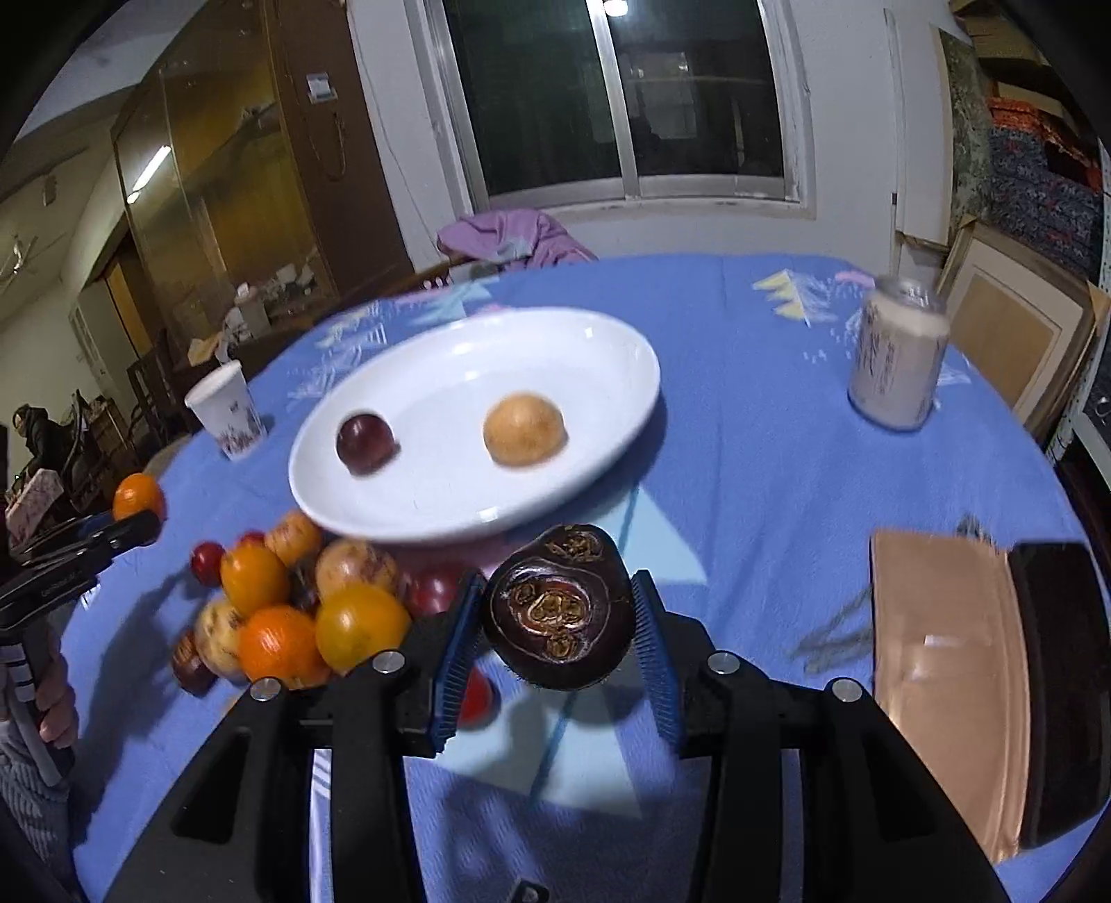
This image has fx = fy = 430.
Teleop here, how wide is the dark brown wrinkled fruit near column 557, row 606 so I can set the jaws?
4.2 cm.
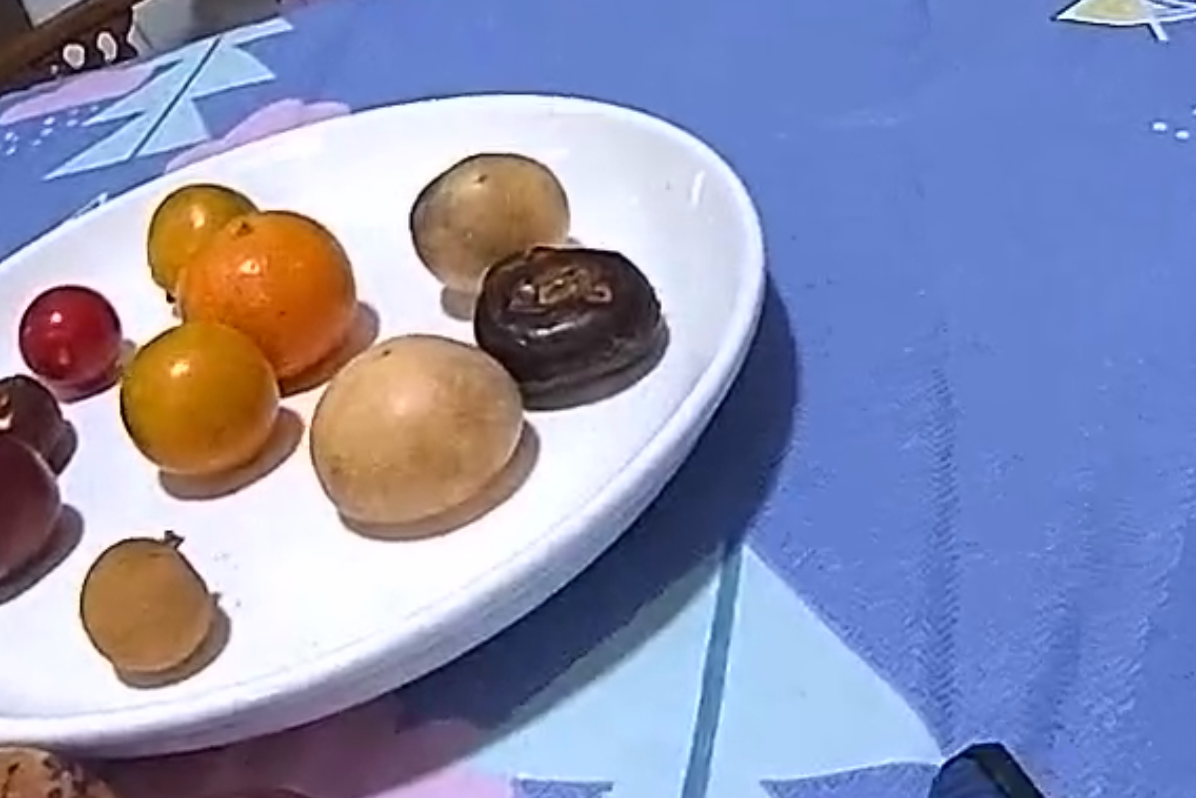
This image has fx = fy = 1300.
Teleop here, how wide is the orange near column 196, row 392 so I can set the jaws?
3.7 cm.
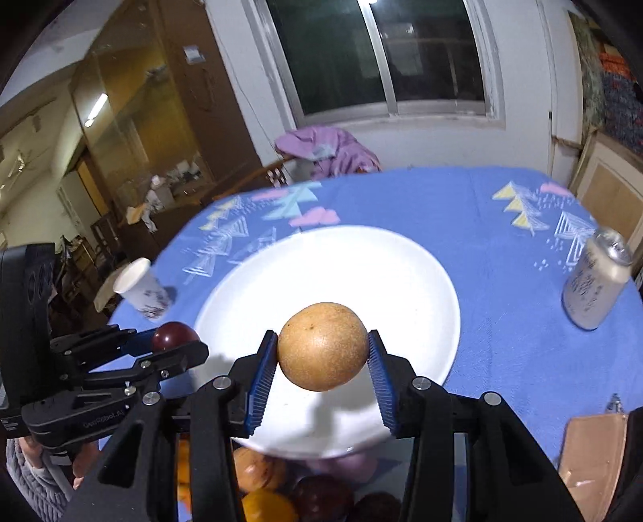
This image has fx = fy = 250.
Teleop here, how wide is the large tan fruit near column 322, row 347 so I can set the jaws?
4.3 cm.
